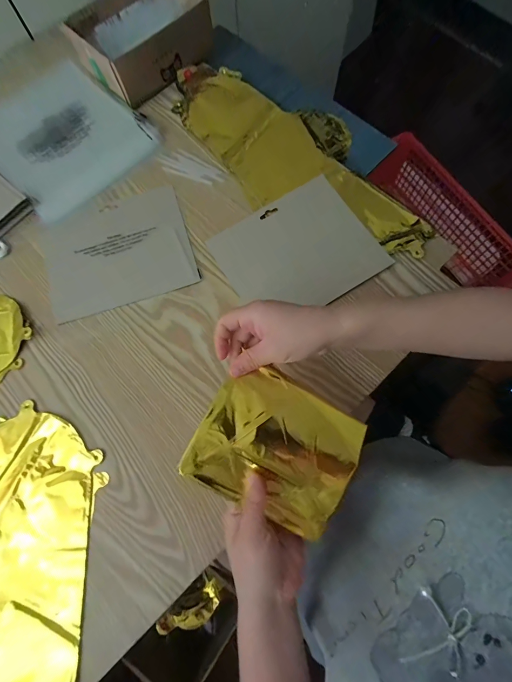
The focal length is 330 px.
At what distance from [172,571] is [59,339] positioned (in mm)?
299

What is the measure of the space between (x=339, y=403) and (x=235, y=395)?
0.448 ft

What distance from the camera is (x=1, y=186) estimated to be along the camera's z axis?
477 mm

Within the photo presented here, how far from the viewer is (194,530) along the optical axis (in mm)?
355

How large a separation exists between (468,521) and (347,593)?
0.114 metres

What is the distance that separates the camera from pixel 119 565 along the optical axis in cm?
34.8

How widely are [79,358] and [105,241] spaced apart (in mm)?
167

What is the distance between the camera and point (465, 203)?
0.779m

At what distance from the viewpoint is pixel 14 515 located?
36.1cm

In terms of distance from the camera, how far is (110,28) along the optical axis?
0.529 m

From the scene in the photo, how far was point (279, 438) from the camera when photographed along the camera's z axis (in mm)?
312

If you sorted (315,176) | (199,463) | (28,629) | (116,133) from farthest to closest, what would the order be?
(116,133) > (315,176) > (28,629) > (199,463)

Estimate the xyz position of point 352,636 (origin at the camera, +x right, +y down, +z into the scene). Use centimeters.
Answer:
(6.7, 20.6, 23.2)

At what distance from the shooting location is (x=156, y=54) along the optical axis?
19.54 inches

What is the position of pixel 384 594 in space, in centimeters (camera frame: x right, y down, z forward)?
(9.3, 18.3, 24.0)

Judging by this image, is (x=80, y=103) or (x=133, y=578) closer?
(x=133, y=578)

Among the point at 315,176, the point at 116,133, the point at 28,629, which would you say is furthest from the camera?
the point at 116,133

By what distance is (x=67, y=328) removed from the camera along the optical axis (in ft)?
1.384

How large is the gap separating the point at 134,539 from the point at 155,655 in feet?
1.987

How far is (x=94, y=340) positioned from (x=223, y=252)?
0.658ft

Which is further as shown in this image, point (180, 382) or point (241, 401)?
point (180, 382)

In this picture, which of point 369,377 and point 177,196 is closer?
point 369,377

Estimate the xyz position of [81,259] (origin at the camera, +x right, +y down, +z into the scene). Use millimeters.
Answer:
(-236, -111, 450)
